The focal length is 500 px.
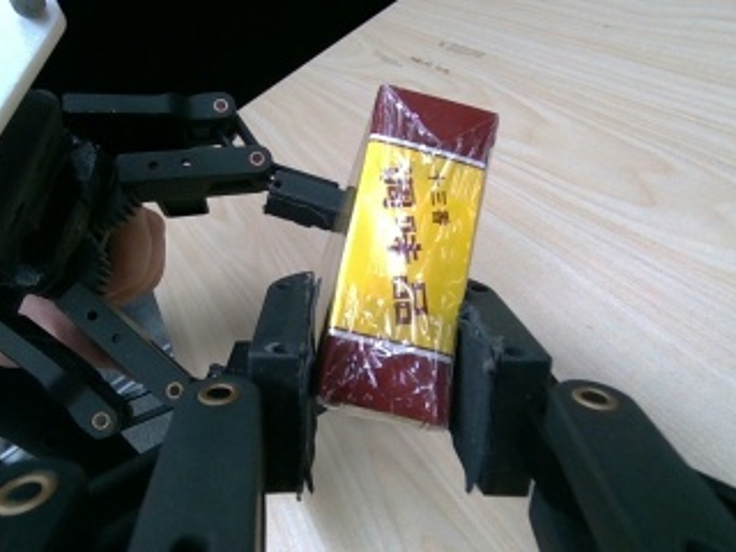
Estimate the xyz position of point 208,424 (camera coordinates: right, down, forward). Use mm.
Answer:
(-21, 19, 63)

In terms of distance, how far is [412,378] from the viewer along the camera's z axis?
8.9 centimetres

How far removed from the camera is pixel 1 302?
143mm

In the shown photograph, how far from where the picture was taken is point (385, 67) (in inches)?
15.97

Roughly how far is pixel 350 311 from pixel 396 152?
0.031m

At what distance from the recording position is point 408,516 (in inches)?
7.41

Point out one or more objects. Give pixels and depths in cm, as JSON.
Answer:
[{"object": "box", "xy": [408, 261], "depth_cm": 9.3}]

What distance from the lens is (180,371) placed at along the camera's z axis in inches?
5.76

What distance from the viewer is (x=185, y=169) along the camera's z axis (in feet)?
0.526

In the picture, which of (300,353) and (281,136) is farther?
(281,136)

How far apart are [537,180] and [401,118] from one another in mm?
192

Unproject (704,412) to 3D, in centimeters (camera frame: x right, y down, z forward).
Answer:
(11.3, 4.6, 17.7)

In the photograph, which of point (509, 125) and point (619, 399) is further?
point (509, 125)

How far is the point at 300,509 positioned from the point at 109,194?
144 millimetres

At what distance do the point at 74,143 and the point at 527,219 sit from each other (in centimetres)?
20.2

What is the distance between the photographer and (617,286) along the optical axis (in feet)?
0.710

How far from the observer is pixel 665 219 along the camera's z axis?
228mm

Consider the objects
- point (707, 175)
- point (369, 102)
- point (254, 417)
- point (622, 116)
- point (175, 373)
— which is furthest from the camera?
point (369, 102)
